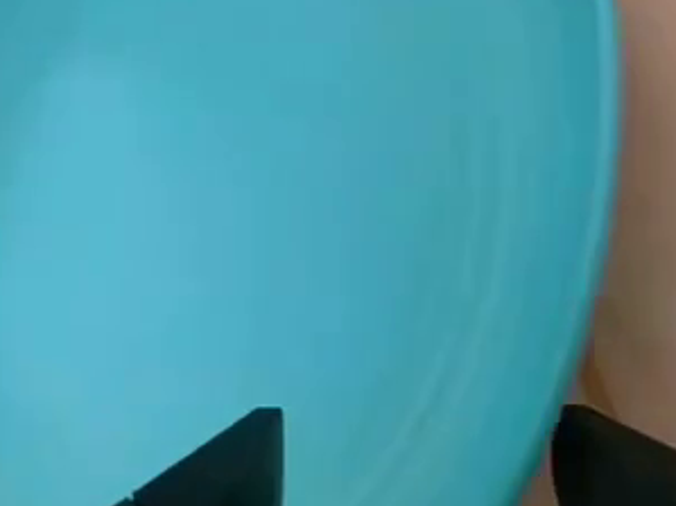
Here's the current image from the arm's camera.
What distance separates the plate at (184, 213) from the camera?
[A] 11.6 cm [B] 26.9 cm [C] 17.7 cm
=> [C]
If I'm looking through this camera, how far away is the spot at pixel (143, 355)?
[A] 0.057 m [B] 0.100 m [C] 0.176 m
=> [C]
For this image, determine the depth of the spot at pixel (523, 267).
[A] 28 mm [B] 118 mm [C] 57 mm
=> [B]
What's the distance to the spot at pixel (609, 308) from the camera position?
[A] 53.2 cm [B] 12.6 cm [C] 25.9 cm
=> [B]
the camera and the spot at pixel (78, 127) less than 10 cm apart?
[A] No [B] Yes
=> [A]
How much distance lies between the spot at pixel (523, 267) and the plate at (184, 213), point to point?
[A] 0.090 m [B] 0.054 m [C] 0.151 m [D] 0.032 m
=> [A]
